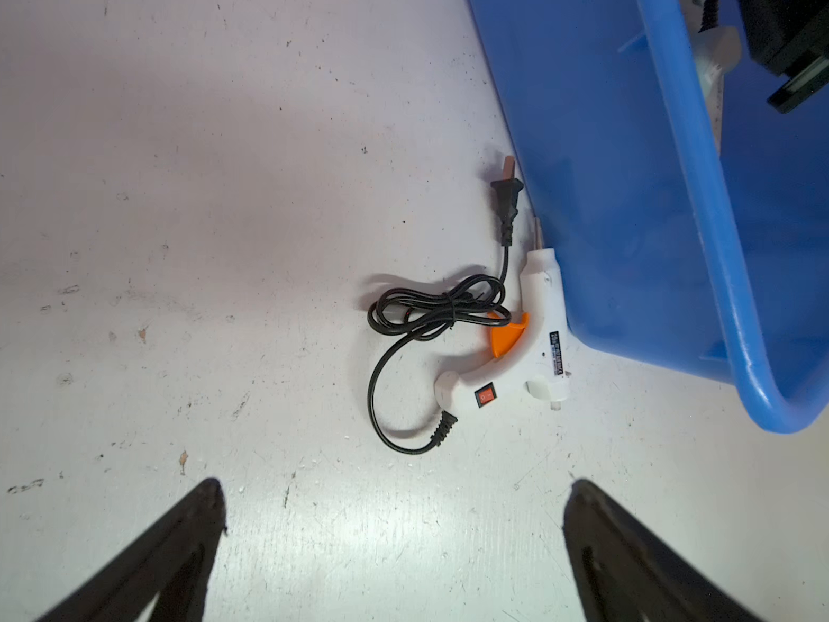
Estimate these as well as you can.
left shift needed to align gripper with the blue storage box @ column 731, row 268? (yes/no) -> No.
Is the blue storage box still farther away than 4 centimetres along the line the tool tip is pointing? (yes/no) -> Yes.
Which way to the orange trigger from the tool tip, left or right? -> Right.
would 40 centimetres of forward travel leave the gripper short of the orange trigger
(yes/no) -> No.
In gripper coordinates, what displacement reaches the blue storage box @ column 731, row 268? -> Right: 15.6 centimetres; up: 2.6 centimetres; forward: 8.9 centimetres.
